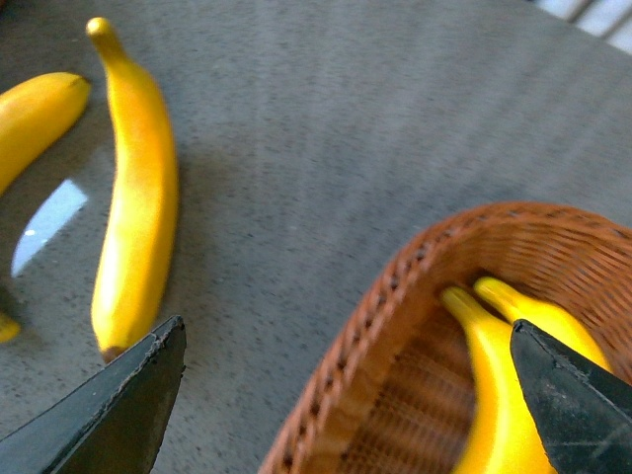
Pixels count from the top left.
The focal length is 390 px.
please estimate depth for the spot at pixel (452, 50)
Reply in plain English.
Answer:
37.6 cm.
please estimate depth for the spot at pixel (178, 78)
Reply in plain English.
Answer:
32.5 cm.
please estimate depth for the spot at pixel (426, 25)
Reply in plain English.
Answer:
38.4 cm.
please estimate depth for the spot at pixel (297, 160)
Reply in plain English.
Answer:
31.1 cm.
